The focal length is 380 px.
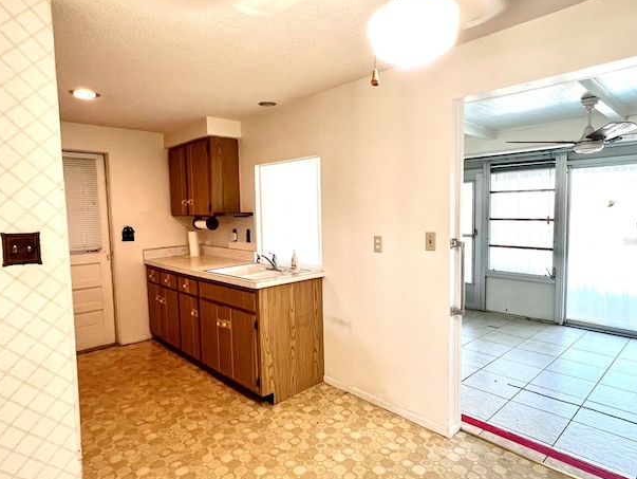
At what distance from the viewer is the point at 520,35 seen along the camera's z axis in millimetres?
1889

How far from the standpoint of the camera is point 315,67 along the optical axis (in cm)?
237

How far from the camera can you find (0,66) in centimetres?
144

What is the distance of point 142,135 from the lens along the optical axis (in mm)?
4194

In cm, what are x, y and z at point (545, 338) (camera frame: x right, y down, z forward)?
(251, 110, 413)

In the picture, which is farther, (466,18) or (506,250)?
(506,250)

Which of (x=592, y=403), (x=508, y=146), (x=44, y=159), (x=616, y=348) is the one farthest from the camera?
(x=508, y=146)

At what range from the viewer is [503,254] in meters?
5.16

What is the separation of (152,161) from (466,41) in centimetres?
350

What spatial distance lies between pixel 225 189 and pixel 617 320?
4592 mm

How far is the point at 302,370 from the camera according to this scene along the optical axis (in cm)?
295

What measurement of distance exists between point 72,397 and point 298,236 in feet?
7.18

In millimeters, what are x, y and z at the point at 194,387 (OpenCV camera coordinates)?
(-1003, 1201, 3080)

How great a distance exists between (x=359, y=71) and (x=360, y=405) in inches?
90.6

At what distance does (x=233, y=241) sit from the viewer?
13.2ft

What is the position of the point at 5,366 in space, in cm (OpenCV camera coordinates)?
(-119, 48, 145)

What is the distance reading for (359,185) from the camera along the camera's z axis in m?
2.71

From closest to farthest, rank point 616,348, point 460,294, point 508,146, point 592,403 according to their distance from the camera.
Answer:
point 460,294
point 592,403
point 616,348
point 508,146

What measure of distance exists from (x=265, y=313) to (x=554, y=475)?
1.91m

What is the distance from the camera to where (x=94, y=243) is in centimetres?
402

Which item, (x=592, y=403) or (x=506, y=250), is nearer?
(x=592, y=403)

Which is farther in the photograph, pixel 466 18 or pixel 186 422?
pixel 186 422

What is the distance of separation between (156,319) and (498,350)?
3.59 meters
